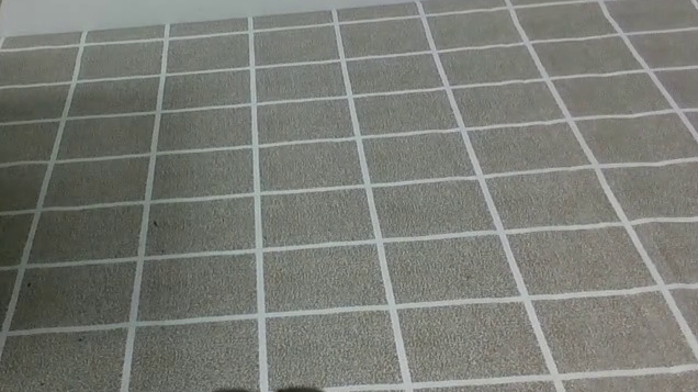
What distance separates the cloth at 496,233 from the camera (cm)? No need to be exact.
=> 42 cm
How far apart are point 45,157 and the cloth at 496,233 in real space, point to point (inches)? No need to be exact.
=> 9 in
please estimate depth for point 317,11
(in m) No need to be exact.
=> 0.60 m
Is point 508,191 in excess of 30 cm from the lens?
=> Yes
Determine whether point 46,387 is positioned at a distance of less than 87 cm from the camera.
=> Yes
